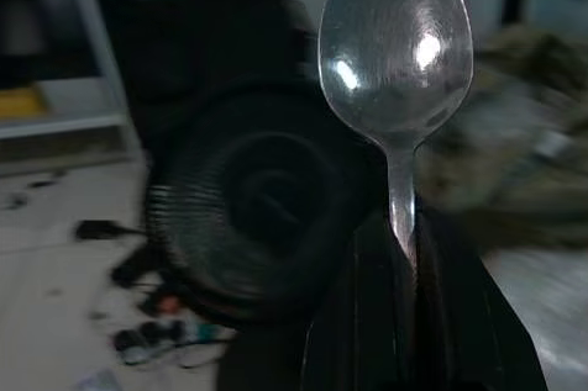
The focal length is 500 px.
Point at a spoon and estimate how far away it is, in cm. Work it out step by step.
Pixel: (395, 30)
Opposite edges: (329, 105), (458, 105)
Span in pixels = 458 - 329 = 129 px
True span ≈ 3.2 cm
Depth = focal length × true span / span in pixels = 500 × 3.2 / 129 = 12.4 cm
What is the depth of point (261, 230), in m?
0.64
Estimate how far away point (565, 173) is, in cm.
67.6
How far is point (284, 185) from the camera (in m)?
0.64
